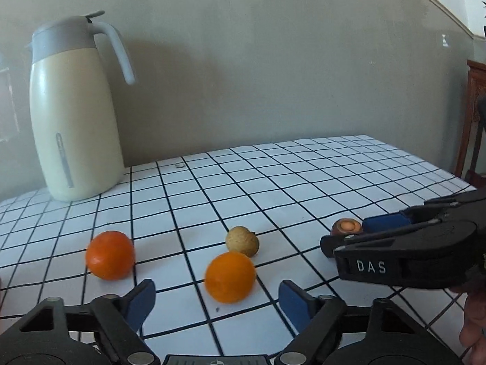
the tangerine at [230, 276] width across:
3.4 centimeters
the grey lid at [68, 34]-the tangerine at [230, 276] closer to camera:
The tangerine
